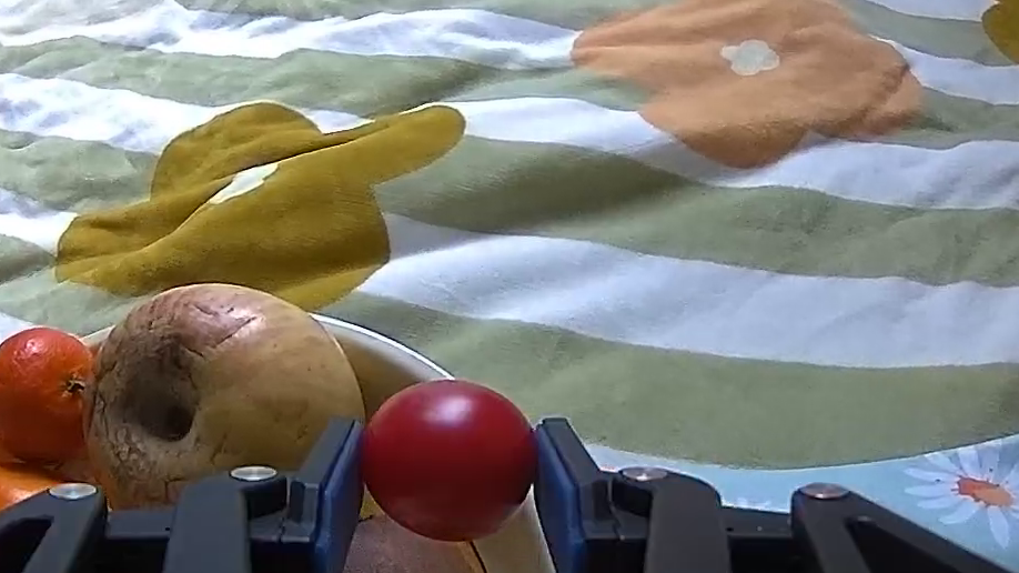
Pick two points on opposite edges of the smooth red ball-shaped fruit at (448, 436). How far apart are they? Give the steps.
Real size: about 2.7 cm
Edge pixels: (448, 380), (448, 540)
Size in pixels = 540 - 380 = 160 px
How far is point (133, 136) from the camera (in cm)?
66.1
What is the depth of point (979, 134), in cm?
53.6
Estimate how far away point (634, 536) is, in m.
0.09
